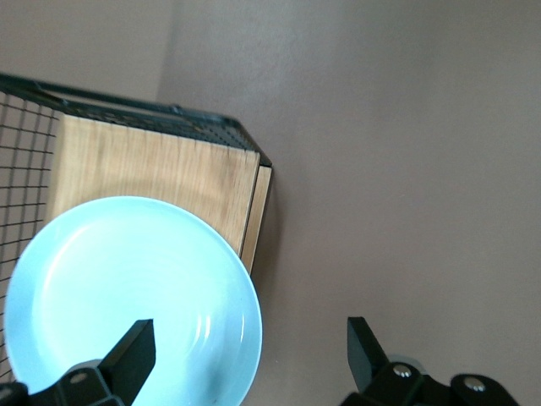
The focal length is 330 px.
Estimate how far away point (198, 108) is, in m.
0.40
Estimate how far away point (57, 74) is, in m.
0.40
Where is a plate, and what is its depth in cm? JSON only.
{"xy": [117, 261], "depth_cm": 24.0}
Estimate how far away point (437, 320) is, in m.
0.40
